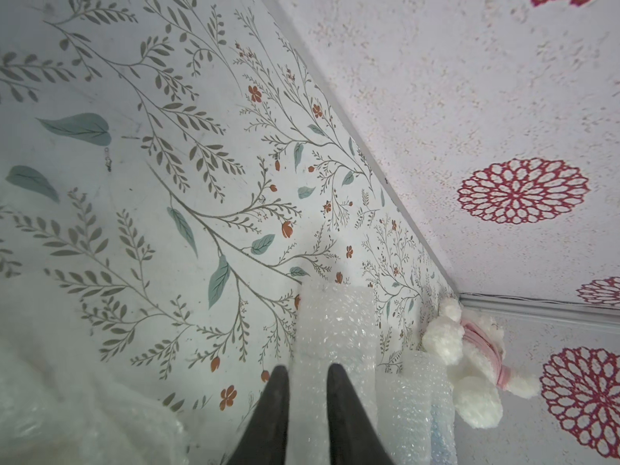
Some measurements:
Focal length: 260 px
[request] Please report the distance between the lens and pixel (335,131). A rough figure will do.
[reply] Roughly 0.33 m
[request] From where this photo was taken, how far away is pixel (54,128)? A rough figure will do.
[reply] Roughly 0.15 m
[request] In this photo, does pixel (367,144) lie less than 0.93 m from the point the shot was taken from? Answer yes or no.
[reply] Yes
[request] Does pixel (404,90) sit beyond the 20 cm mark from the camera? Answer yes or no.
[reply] Yes
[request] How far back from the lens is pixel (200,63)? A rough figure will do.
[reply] Roughly 0.21 m
